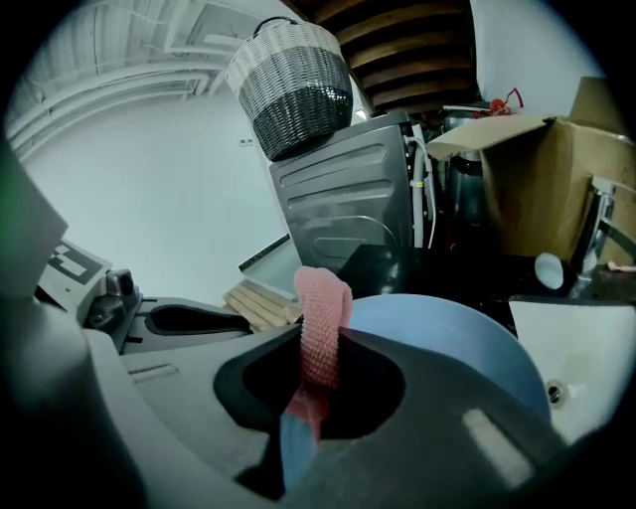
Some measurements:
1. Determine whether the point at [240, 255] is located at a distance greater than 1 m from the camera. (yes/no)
Yes.
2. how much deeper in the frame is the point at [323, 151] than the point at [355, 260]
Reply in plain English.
Around 0.10 m, I think.
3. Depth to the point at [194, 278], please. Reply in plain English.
Estimated at 1.36 m.
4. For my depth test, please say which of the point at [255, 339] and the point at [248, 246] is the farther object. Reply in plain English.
The point at [248, 246], I'd say.
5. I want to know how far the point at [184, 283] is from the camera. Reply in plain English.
That's 1.28 m.
